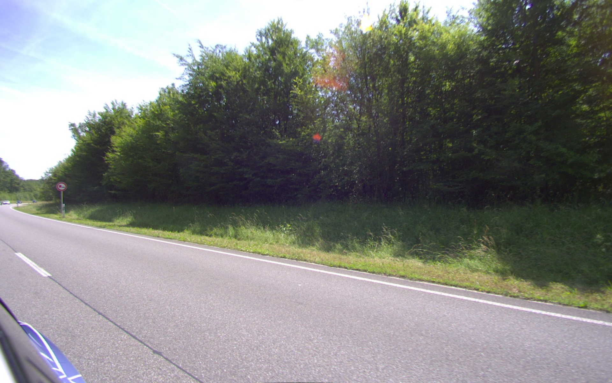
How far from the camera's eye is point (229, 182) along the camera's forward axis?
20673mm

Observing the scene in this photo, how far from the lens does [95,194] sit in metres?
37.7

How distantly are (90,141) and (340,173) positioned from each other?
40.0 meters

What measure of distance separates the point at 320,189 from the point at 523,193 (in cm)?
862

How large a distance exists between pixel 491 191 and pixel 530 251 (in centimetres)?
483

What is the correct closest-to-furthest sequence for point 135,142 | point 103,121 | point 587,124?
point 587,124
point 135,142
point 103,121

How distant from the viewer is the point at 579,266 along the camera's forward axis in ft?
20.3

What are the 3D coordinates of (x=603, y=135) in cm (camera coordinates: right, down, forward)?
(958, -169, 1009)

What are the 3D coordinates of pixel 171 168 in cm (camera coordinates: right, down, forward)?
(-1079, -177, 2655)

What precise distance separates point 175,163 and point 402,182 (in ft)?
60.9

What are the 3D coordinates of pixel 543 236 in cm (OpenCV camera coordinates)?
(595, 110, 783)

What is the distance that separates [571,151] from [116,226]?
19946 millimetres

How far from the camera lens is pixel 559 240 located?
760 centimetres

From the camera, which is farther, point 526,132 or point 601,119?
point 601,119

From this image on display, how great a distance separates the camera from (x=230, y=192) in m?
20.2

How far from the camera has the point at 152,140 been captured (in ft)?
89.5

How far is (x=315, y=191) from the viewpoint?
1677 cm

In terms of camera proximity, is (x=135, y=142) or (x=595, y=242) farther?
(x=135, y=142)

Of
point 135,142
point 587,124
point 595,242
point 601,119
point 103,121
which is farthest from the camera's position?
point 103,121

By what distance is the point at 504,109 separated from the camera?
431 inches

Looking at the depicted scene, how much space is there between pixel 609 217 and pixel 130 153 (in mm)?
30119

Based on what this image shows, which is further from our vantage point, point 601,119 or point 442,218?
point 601,119

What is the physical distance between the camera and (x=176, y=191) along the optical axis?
27.3m
